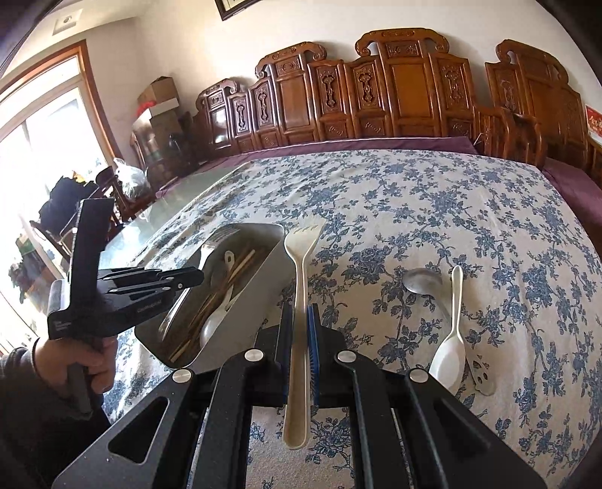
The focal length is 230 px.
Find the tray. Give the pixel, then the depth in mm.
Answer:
(263, 271), 237 mm

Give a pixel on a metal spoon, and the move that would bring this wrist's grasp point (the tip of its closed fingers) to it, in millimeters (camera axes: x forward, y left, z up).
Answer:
[421,280], offset (98, -131, 7)

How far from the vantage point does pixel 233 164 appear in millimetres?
1365

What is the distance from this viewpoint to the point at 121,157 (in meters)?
1.579

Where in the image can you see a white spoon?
[449,350]

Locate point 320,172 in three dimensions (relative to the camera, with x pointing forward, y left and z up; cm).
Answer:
(54.4, -5.1, 20.1)

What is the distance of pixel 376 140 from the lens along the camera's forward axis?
3.379 ft

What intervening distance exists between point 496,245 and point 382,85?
1140mm

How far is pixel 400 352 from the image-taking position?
17.9 cm

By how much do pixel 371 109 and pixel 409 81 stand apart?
0.919 feet

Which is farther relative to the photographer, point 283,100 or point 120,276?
point 283,100

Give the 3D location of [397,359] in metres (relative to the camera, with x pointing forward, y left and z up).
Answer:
(0.175, -0.086, -0.092)

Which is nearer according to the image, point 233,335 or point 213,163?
point 233,335

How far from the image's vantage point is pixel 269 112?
1338 mm

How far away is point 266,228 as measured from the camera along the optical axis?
0.995 feet

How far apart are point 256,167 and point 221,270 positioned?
520mm

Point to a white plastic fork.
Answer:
[301,256]

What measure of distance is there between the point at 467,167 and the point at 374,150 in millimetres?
267

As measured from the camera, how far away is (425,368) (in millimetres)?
159

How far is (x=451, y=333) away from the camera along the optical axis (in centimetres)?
16.1
